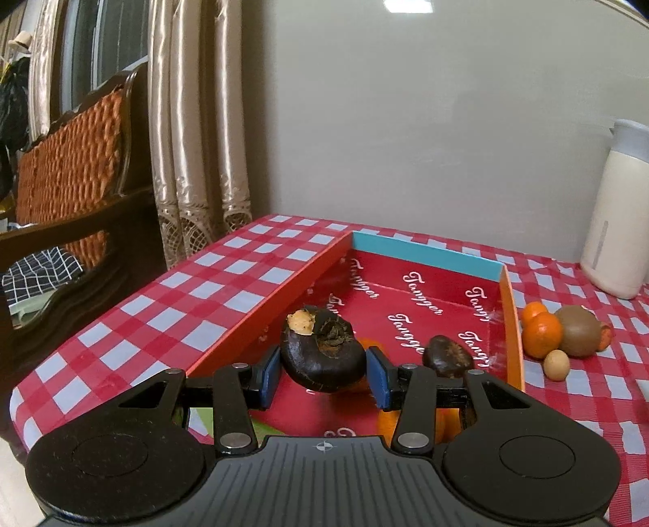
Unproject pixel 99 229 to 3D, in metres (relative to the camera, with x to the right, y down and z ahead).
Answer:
(-0.449, -0.101, 0.482)

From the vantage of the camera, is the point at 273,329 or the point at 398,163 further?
the point at 398,163

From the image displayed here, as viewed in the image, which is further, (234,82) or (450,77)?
(234,82)

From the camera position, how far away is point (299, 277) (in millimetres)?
237

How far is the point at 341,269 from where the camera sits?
12.24 inches

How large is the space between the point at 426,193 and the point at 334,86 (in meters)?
0.26

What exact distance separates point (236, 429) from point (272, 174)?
0.61m

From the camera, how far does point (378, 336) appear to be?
0.837 ft

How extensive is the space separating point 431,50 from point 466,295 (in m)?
0.41

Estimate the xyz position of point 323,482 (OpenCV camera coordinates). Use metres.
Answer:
(0.000, 0.039, 0.049)

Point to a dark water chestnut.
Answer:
(322,354)

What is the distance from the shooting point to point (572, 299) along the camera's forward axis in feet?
0.97

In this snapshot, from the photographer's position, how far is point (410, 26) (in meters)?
0.37

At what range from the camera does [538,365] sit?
0.687 ft

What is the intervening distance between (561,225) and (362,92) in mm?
428

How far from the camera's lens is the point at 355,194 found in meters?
0.56

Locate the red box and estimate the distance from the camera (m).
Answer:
(425, 283), 0.306 m

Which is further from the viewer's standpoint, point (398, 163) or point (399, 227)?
point (399, 227)

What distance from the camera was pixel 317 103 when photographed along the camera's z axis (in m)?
0.50
